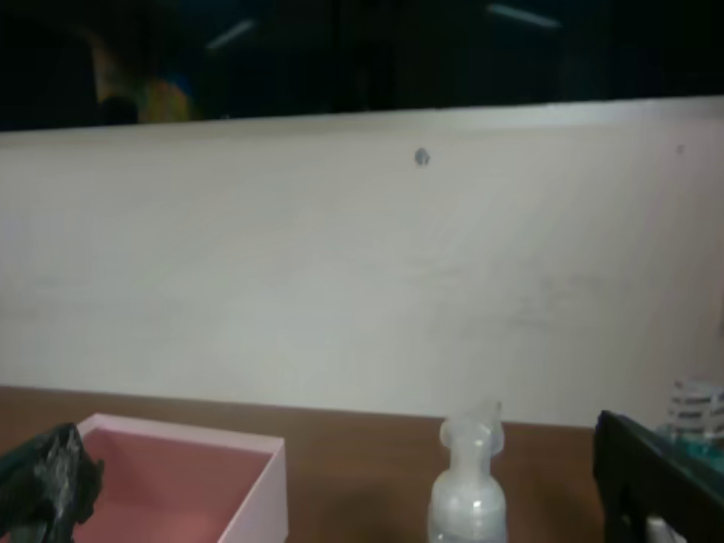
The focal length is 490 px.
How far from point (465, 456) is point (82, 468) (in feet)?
0.750

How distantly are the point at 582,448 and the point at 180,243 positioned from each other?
0.559m

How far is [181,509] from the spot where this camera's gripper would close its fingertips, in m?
0.422

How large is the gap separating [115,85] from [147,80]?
0.046 metres

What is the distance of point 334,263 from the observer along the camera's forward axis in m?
0.628

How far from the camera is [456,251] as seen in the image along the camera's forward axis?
60.8 centimetres

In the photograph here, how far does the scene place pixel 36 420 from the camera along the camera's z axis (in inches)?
24.01

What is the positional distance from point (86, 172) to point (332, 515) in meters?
0.539

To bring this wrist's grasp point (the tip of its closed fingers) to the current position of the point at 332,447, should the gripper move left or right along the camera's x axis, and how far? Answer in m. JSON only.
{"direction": "left", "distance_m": 0.027}

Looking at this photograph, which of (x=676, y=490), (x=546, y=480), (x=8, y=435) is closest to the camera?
(x=676, y=490)

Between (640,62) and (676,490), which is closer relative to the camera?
(676,490)

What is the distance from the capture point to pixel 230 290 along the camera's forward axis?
0.653 m

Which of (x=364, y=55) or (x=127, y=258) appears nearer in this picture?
(x=364, y=55)

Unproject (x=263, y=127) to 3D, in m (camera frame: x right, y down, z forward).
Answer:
(-0.124, -0.180, 0.604)

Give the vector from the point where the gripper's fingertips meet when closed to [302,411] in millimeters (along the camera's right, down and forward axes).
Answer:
(-73, 154, 564)

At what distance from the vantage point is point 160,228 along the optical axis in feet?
2.119

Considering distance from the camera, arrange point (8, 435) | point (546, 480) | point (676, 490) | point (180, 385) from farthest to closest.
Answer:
point (180, 385), point (8, 435), point (546, 480), point (676, 490)

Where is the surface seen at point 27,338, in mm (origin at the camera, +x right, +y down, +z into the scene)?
(-511, 103, 703)

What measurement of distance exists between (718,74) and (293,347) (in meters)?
0.574

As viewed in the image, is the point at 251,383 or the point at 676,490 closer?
the point at 676,490

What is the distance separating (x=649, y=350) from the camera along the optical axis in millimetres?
606

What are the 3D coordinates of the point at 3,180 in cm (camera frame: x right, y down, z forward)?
(-51.6, -13.2, 65.8)

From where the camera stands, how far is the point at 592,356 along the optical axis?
61.5 cm

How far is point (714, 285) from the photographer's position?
1.907ft

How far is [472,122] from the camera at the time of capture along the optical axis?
0.577 metres

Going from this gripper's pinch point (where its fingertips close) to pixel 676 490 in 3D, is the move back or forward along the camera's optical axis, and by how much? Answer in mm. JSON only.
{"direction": "back", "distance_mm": 20}

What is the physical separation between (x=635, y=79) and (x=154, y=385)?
72.3 cm
